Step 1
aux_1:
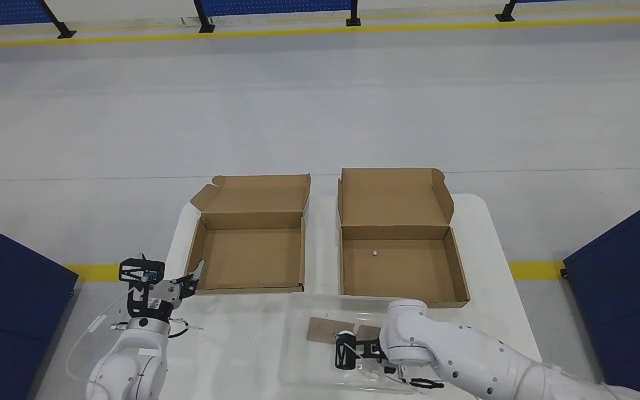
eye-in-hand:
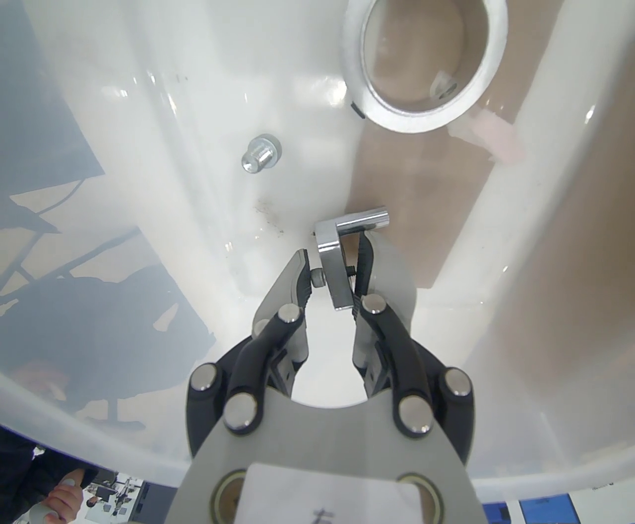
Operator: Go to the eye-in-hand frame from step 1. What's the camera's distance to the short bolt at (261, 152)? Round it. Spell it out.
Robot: nine centimetres
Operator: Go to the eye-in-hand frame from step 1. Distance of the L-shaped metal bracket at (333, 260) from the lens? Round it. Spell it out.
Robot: eleven centimetres
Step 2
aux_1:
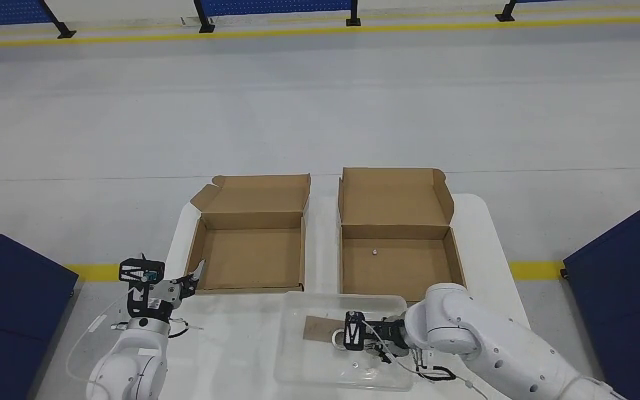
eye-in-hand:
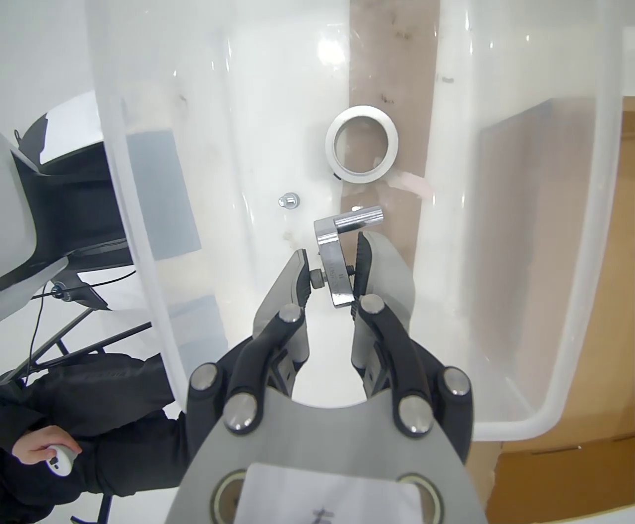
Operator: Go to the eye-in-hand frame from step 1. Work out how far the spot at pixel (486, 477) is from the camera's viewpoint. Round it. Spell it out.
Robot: ten centimetres
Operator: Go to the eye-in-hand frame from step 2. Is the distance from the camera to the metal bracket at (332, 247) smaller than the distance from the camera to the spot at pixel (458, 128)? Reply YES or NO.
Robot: YES
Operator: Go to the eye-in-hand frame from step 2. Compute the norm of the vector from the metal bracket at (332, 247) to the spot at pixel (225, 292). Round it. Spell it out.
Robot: fourteen centimetres
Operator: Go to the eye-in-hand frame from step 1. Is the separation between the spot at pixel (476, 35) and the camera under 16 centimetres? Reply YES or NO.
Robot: YES
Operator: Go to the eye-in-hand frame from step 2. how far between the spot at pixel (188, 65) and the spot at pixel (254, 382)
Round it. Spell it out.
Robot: twenty centimetres
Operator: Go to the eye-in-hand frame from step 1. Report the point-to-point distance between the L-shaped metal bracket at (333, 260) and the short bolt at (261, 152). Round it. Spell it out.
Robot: five centimetres
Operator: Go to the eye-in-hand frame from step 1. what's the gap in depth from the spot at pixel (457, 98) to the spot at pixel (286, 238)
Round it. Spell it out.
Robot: five centimetres
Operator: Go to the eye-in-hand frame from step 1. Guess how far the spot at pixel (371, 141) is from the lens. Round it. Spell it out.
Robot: ten centimetres
